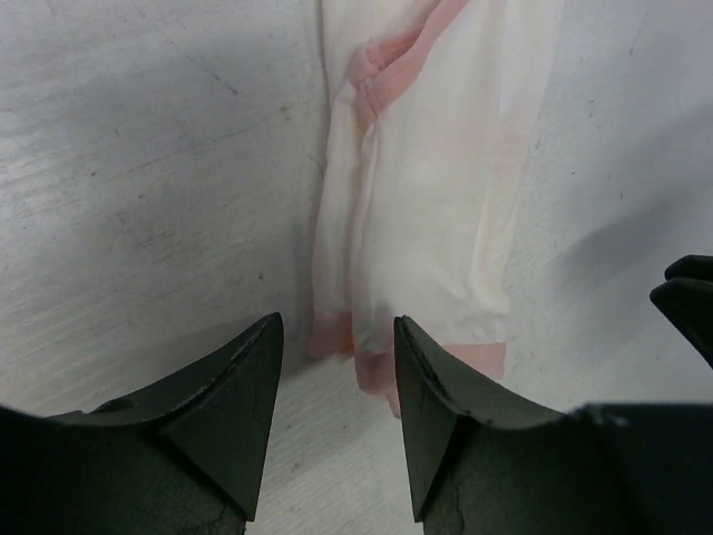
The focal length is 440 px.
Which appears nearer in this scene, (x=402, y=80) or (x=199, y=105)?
(x=199, y=105)

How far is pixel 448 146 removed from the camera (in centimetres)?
16.3

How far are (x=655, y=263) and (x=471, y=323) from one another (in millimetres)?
149

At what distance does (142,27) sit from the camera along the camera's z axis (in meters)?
0.114

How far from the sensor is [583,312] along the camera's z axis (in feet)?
0.778

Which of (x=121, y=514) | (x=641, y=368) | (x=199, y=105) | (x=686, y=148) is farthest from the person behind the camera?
(x=641, y=368)

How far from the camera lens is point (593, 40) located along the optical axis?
19.1 cm

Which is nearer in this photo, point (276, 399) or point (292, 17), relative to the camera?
point (292, 17)

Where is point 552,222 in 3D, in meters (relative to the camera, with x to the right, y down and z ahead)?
(0.094, -0.024, 0.208)

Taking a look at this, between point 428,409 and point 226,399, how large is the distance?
39 millimetres

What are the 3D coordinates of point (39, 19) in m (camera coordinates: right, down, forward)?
(-0.075, -0.060, 0.104)

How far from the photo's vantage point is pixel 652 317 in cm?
27.4

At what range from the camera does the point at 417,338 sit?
117 mm

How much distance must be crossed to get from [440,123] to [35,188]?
5.01 inches

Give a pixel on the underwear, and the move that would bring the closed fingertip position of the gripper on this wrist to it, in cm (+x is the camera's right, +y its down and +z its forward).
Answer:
(423, 201), offset (3.1, -4.4, 1.4)

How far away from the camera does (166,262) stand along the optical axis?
0.131 meters

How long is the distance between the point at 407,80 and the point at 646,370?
0.854 feet

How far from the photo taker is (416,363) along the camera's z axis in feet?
0.322
